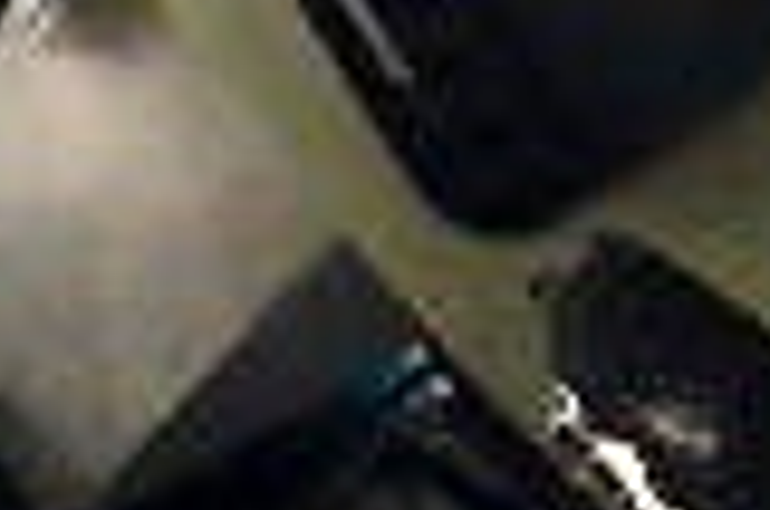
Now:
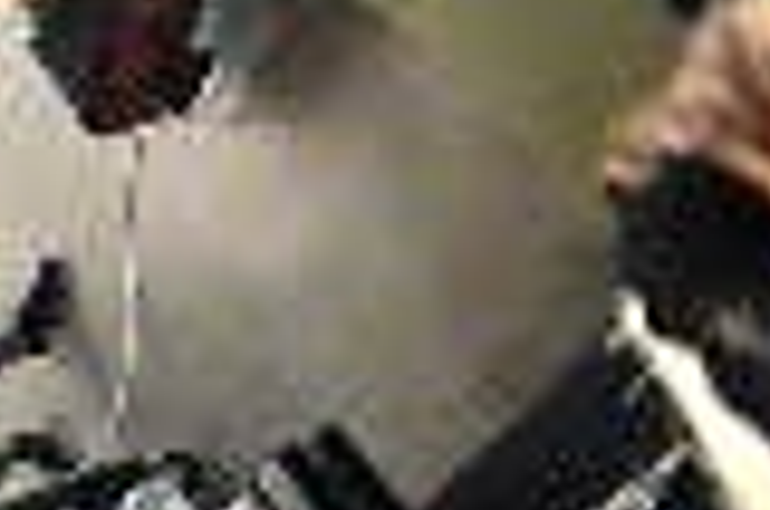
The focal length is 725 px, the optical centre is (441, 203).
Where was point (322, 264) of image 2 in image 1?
[115, 200]
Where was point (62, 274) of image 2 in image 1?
out of view
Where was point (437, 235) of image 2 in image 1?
[222, 177]
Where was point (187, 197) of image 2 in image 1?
out of view
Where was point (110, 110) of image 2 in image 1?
out of view
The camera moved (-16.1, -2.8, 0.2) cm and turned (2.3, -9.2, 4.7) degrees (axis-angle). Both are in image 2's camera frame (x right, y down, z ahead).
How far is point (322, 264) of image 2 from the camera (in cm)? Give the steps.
Same point in image 1: (115, 200)
Lens distortion: too large to triangulate
Depth by eye: about 132.9 cm
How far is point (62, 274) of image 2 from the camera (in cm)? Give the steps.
Same point in image 1: out of view, so can't triangulate
Depth by eye: about 184.7 cm
